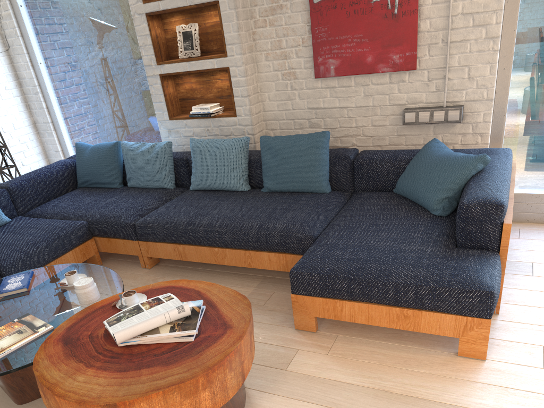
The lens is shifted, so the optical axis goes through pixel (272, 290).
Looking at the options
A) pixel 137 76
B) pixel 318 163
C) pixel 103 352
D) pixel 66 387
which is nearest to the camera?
pixel 66 387

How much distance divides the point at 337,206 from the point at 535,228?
1.47m

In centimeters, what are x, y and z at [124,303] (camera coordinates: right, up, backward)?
(-71, -6, -223)

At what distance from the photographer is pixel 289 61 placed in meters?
3.55

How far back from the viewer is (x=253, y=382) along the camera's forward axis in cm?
230

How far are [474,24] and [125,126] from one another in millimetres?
3238

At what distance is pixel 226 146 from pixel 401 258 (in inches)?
71.5

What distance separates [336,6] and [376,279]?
212 cm

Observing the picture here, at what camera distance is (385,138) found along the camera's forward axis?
11.6 feet

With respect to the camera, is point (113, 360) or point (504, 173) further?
point (504, 173)

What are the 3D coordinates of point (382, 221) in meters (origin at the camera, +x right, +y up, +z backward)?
(0.65, 0.41, -2.75)

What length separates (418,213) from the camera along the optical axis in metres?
2.78

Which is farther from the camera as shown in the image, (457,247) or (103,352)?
(457,247)

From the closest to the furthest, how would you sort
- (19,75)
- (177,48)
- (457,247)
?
(457,247) < (177,48) < (19,75)

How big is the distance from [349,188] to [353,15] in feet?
3.81

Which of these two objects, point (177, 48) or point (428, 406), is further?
point (177, 48)

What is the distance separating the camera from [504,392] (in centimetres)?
203

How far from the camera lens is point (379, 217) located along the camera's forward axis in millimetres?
2800

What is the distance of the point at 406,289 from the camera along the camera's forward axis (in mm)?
2202

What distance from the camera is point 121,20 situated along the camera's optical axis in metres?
4.08

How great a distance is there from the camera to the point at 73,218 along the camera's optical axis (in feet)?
12.1

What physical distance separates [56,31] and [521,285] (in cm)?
462

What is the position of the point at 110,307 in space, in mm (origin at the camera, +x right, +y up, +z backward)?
(-775, -84, -2219)
